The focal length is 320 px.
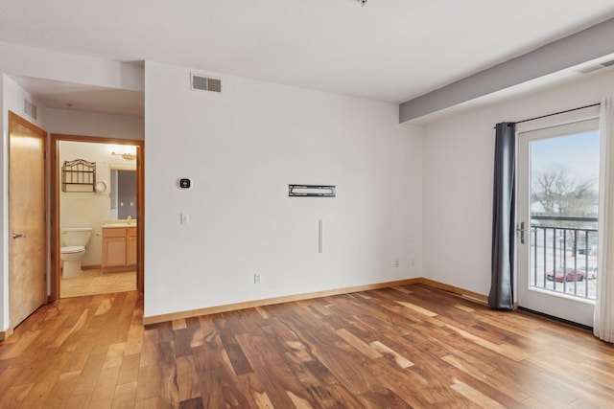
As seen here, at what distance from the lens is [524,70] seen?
3.26m

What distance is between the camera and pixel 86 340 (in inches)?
119

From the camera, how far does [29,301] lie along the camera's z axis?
359 centimetres

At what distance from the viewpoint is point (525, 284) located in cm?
383

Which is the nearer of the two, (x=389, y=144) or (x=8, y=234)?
(x=8, y=234)

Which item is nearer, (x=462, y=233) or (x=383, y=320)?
(x=383, y=320)

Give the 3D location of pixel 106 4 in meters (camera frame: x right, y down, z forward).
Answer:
(-1.51, -1.50, 2.43)

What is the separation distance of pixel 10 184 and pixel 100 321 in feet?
5.34

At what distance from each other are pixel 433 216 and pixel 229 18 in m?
3.91

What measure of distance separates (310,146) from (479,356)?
2954mm

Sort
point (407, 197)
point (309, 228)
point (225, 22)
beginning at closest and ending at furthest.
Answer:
point (225, 22), point (309, 228), point (407, 197)

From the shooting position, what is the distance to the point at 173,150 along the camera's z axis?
3.55 meters

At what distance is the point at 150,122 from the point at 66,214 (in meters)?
3.81

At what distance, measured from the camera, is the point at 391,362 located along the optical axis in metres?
2.58

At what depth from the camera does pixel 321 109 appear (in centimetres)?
438

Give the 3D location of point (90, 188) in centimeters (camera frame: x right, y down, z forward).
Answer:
(-405, -31, 607)

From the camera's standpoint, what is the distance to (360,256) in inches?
185

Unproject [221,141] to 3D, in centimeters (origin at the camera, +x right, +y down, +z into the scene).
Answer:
(-100, -74, 378)

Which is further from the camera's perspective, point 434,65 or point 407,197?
point 407,197

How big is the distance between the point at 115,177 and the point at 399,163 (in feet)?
17.4

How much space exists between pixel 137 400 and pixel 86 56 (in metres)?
3.24

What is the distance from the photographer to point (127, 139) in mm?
4488

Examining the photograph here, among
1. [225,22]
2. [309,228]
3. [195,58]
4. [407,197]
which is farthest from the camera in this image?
[407,197]
